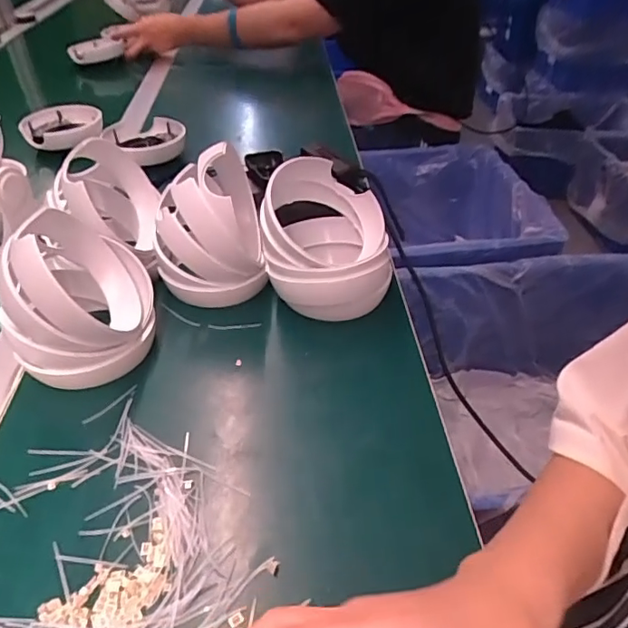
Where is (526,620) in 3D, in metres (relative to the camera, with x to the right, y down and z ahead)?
(0.080, 0.116, 0.199)

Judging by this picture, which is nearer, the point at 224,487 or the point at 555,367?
the point at 224,487

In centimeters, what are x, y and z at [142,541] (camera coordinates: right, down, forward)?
(-11.0, 14.6, 33.9)

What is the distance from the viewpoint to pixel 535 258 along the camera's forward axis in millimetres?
878

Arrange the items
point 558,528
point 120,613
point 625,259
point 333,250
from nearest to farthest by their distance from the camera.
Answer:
point 558,528 → point 120,613 → point 333,250 → point 625,259

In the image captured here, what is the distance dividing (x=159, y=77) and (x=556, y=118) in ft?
6.69

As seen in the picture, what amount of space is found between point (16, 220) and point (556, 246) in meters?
0.84

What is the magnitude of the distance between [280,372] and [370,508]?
0.486 feet

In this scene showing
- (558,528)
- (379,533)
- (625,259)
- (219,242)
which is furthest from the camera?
(625,259)

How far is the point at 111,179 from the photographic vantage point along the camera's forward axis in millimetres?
562

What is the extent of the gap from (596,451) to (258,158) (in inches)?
22.60

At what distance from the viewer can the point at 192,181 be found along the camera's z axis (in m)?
0.46

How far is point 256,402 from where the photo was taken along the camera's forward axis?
0.43 metres

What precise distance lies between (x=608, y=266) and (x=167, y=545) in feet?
2.77

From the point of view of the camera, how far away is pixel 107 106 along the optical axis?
4.211 feet

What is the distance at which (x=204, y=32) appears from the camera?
122.7 centimetres

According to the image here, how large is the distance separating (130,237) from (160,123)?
0.950ft

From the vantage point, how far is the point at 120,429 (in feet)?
1.34

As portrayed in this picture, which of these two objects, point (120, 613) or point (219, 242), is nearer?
point (120, 613)

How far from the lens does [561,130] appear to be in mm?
2515

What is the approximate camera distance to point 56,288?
371 millimetres

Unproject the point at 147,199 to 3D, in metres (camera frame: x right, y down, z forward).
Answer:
(-0.184, -0.126, 0.582)
